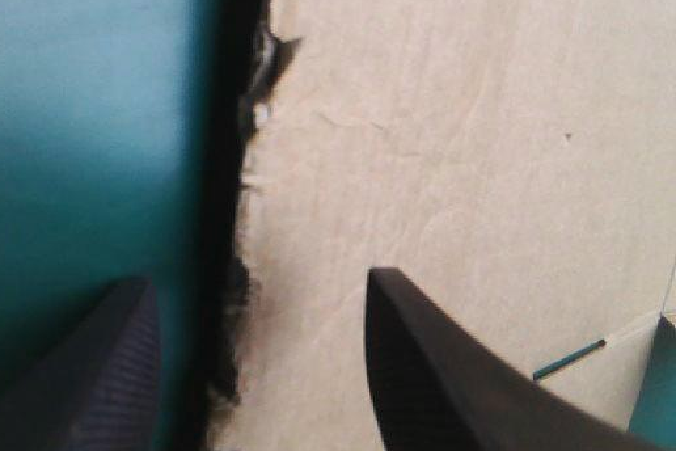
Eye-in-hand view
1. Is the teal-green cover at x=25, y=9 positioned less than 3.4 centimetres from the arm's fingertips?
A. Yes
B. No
B
